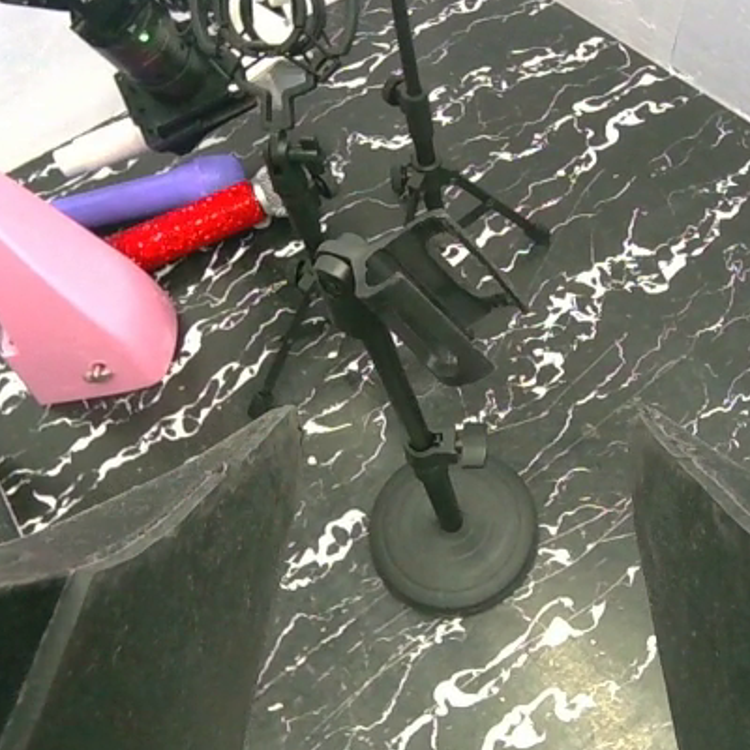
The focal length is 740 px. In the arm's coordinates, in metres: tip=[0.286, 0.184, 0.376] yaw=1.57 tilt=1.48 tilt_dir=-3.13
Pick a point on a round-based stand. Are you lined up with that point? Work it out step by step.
Round-based stand: pixel (462, 572)
Spot straight below the gripper: (512, 703)
Gap right in the picture ≈ -0.029 m
Gap up in the picture ≈ 0.074 m
Picture right, in the arm's axes = (cos(yaw), sin(yaw)) = (cos(1.57), sin(1.57)) = (0.001, 1.000)
Picture up, in the arm's axes = (-sin(yaw), cos(yaw)) = (-1.000, 0.001)
Move = gap right × picture right + gap up × picture up = -0.029 × (0.001, 1.000) + 0.074 × (-1.000, 0.001) = (-0.074, -0.029) m
Target = tip + move = (0.286, 0.184) + (-0.074, -0.029) = (0.212, 0.155) m
Distance to move = √((-0.074)² + (-0.029)²) = 0.079 m
Lined up (within 0.02 m)? 0.079 ≥ 0.02, so no
